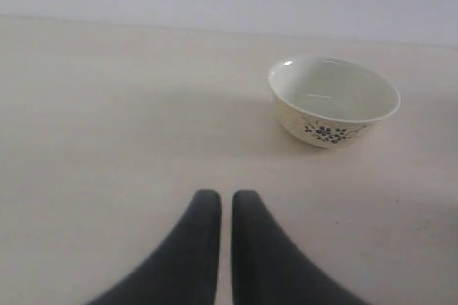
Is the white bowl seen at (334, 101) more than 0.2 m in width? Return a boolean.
false
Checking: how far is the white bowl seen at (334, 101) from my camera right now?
approximately 51.8 cm
